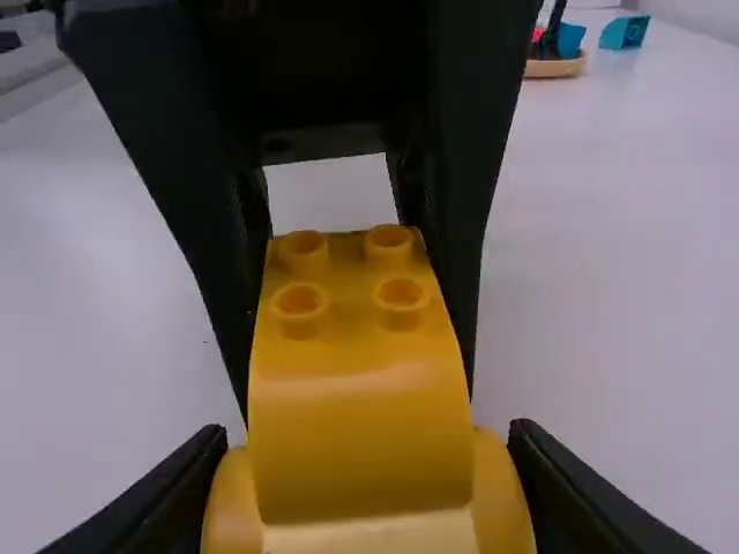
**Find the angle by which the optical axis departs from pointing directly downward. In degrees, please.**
52 degrees

